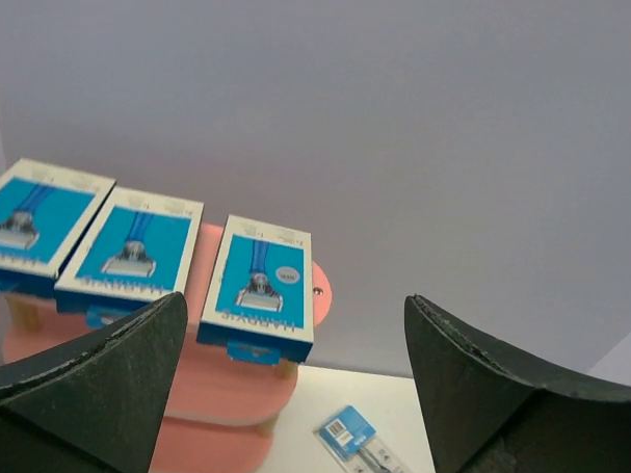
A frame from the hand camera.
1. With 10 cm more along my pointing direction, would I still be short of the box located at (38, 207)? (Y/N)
Y
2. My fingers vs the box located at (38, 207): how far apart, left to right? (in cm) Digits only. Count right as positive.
-29.2
